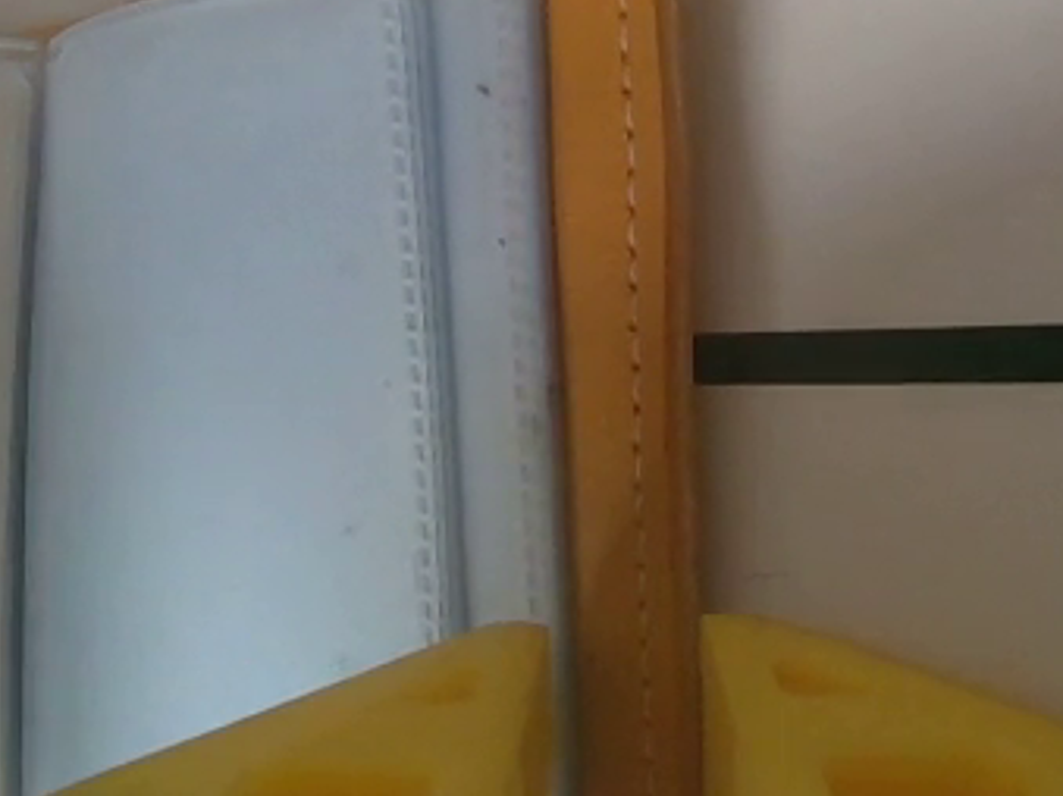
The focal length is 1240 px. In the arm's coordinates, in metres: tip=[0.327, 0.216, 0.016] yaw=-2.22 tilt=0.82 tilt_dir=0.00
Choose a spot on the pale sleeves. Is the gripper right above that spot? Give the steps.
Pale sleeves: at (230, 371)
Spot straight below the gripper: (628, 683)
Offset right in the image ≈ -0.035 m
Offset up in the image ≈ 0.025 m
Image right, in the arm's axes = (cos(yaw), sin(yaw)) = (cos(-2.22), sin(-2.22)) = (-0.605, -0.797)
Image up, in the arm's axes = (-sin(yaw), cos(yaw)) = (0.797, -0.605)
Move = offset right × image right + offset up × image up = -0.035 × (-0.605, -0.797) + 0.025 × (0.797, -0.605) = (0.041, 0.013) m
Goal = tip + move = (0.327, 0.216) + (0.041, 0.013) = (0.368, 0.229) m
Length of the move = √(0.041² + 0.013²) = 0.043 m
Lined up (within 0.02 m)? 0.043 ≥ 0.02, so no
